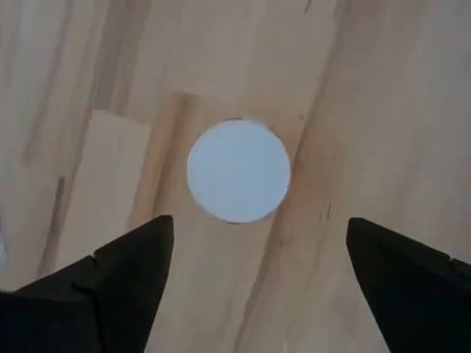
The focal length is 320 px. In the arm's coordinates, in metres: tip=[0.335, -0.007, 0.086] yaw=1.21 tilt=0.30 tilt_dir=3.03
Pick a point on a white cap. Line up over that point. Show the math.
White cap: at (237, 165)
Spot straight below the gripper: (265, 218)
Gap right in the image ≈ -0.012 m
Gap up in the image ≈ 0.023 m
Image right, in the arm's axes = (cos(yaw), sin(yaw)) = (cos(1.21), sin(1.21)) = (0.353, 0.936)
Image up, in the arm's axes = (-sin(yaw), cos(yaw)) = (-0.936, 0.353)
Move = gap right * image right + gap up * image up = -0.012 * (0.353, 0.936) + 0.023 * (-0.936, 0.353) = (-0.026, -0.003) m
Goal = tip + move = (0.335, -0.007) + (-0.026, -0.003) = (0.309, -0.010) m
Length of the move = sqrt((-0.026)^2 + (-0.003)^2) = 0.026 m
Lined up before the move (within 0.02 m)? 0.026 >= 0.02, so no
